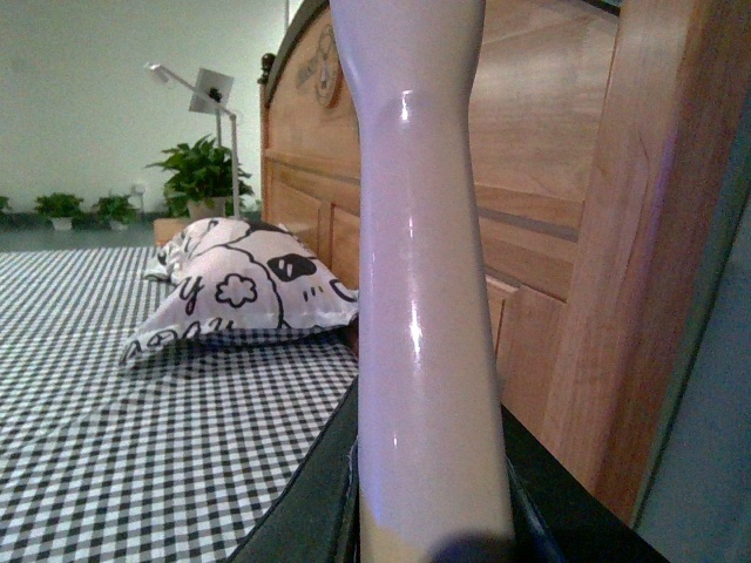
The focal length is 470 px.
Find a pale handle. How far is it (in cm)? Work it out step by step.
Pixel: (423, 233)
Opposite edges: (359, 284), (483, 278)
Size in pixels = √((483 - 359)² + (284 - 278)²) = 124 px
True size ≈ 2.3 cm
Depth = focal length × true size / size in pixels = 470 × 2.3 / 124 = 8.7 cm
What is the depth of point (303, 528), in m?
0.061
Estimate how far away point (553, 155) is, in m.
0.409
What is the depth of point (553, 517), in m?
0.062
